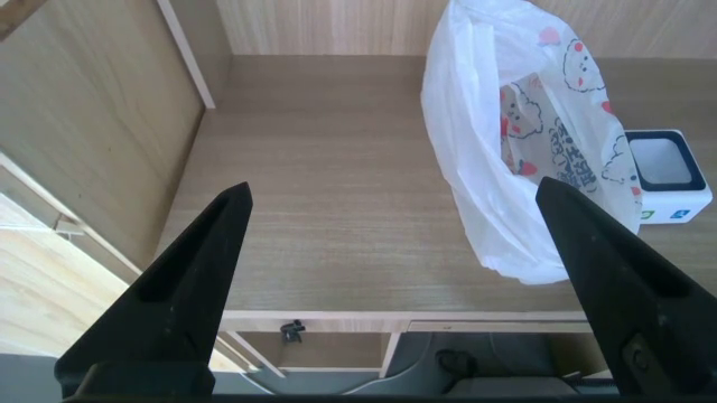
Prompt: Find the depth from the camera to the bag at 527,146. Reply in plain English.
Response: About 54.6 centimetres.

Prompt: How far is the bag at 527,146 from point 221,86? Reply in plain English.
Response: It comes to 49.1 centimetres.

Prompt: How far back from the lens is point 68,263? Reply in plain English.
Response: Somewhere near 41.8 centimetres.

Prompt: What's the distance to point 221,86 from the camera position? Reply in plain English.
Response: Roughly 61.6 centimetres.

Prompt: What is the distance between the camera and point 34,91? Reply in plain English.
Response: Its depth is about 31.5 centimetres.

